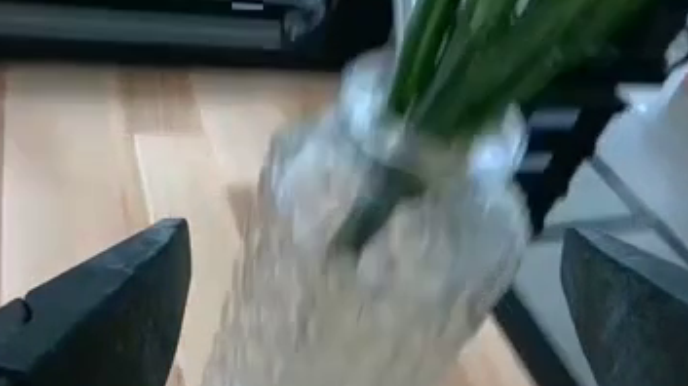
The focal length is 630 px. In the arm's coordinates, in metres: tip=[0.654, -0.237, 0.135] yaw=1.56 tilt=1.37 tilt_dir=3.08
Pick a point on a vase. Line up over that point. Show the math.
Vase: at (349, 324)
Spot straight below the gripper: (380, 273)
Gap right in the image ~ -0.001 m
Gap up in the image ~ 0.002 m
Image right, in the arm's axes = (cos(yaw), sin(yaw)) = (cos(1.56), sin(1.56)) = (0.011, 1.000)
Image up, in the arm's axes = (-sin(yaw), cos(yaw)) = (-1.000, 0.011)
Move = gap right * image right + gap up * image up = -0.001 * (0.011, 1.000) + 0.002 * (-1.000, 0.011) = (-0.002, -0.001) m
New position = tip + move = (0.654, -0.237) + (-0.002, -0.001) = (0.652, -0.238) m
Distance to move = sqrt((-0.002)**2 + (-0.001)**2) = 0.002 m
Lined up before the move (within 0.02 m)? 0.002 < 0.02, so yes
